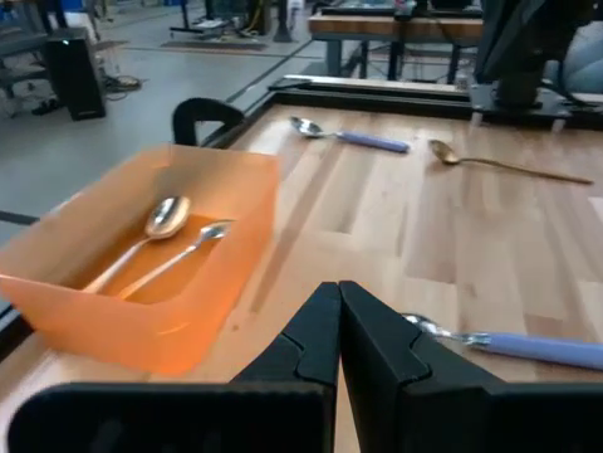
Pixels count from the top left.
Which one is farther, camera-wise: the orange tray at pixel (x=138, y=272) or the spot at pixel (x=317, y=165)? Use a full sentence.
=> Of the pair the orange tray at pixel (x=138, y=272) and the spot at pixel (x=317, y=165), the one farther out is the spot at pixel (x=317, y=165).
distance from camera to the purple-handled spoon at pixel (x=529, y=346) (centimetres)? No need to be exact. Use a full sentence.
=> The purple-handled spoon at pixel (x=529, y=346) sits 25 centimetres from the camera.
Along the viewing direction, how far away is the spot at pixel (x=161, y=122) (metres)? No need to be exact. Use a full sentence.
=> Seen from the camera, the spot at pixel (x=161, y=122) lies at a depth of 3.07 metres.
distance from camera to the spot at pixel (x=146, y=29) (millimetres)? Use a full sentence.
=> Along the camera's viewing axis, the spot at pixel (x=146, y=29) is 5518 millimetres out.
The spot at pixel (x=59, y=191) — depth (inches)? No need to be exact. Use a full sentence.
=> The spot at pixel (x=59, y=191) appears at a camera distance of 88 inches.
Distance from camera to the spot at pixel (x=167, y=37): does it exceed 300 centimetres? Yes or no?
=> yes
